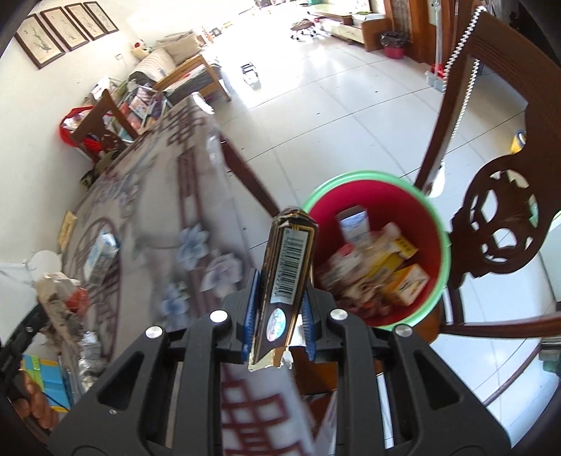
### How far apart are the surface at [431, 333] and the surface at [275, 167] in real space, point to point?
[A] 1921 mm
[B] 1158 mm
B

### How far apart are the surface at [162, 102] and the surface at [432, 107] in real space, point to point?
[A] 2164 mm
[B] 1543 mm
A

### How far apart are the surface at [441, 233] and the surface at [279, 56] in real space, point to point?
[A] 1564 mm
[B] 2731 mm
B

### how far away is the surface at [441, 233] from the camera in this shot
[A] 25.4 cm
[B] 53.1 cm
A

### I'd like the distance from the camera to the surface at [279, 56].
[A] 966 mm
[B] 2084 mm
B

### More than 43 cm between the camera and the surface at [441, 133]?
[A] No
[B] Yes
A

